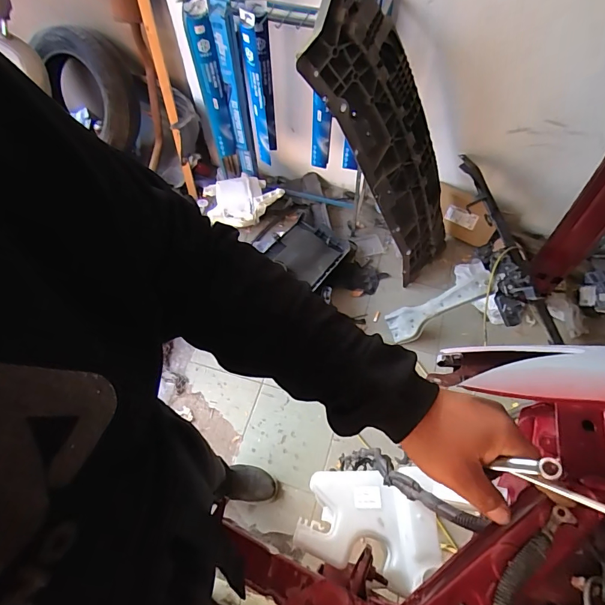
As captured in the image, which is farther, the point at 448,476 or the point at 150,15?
the point at 150,15

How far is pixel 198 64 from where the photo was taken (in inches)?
49.99

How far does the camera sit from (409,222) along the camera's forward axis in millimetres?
1468

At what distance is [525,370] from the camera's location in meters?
0.363

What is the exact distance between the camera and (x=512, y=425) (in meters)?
0.357

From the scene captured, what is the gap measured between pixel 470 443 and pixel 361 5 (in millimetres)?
1041

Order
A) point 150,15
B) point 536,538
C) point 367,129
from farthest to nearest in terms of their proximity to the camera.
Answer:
point 150,15
point 367,129
point 536,538

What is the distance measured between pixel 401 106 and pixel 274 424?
1117mm

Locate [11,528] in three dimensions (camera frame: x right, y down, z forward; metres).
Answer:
(-0.135, 0.105, 0.187)

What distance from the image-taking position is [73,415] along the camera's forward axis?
21.4cm

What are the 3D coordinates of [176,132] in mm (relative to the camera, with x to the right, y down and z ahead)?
(-494, -669, 1575)

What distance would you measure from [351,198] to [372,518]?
1575mm

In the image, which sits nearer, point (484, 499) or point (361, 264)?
point (484, 499)

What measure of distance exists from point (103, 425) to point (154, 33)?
5.147 feet

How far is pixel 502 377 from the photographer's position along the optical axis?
36.3 centimetres

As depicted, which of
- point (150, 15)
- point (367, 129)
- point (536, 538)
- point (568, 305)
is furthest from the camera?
point (568, 305)

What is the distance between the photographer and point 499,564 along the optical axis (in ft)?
1.156

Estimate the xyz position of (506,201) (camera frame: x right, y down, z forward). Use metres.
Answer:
(0.859, -0.422, 1.687)

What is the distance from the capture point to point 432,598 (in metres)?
0.342

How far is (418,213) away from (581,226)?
1.718 feet

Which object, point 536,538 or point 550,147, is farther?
point 550,147

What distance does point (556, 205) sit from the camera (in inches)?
63.84

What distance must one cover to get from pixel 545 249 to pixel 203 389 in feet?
4.336
